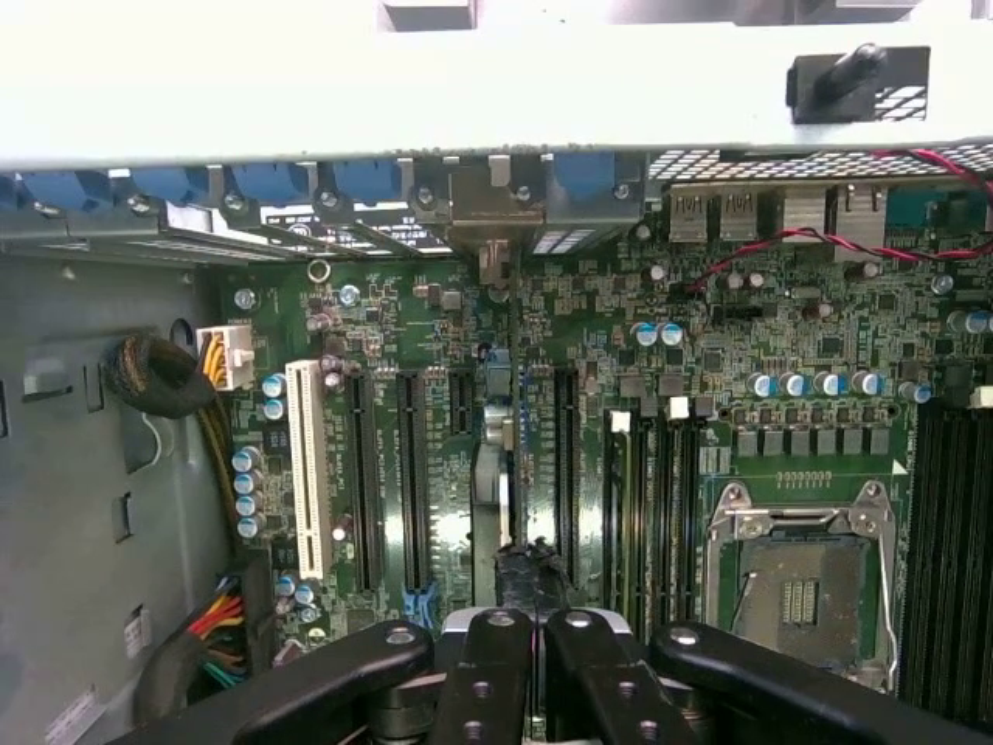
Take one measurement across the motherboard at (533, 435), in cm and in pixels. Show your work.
True size ≈ 27.5 cm
Endpoints: (231, 415), (915, 462)
Apparent size = √((915 - 231)² + (462 - 415)²) = 686 px
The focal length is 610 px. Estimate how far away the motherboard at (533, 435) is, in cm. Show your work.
Depth = focal length · true size / apparent size = 610 · 27.5 / 686 = 24.5 cm
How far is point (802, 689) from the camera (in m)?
0.079
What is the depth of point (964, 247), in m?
0.232
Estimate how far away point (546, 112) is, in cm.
8.5
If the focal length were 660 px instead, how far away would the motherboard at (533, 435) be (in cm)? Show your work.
Depth = focal length · true size / apparent size = 660 · 27.5 / 686 = 26.5 cm
